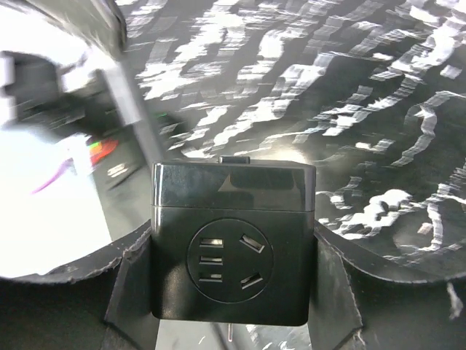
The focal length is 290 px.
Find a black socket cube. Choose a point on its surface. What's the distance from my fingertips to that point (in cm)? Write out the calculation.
Where the fingertips would meet: pixel (232, 215), depth ≈ 14.9 cm
Black socket cube: pixel (234, 216), depth ≈ 10.1 cm
Forward = object depth - fingertip depth = 10.1 - 14.9 = -4.8 cm
Right of the fingertips ≈ 0.1 cm
Down from the fingertips ≈ -0.6 cm
Distance = √(forward² + right² + down²) = √((-4.8)² + 0.1² + (-0.6)²) = 4.8 cm
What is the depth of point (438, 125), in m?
0.254
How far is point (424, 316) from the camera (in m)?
0.049
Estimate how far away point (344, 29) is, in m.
0.304
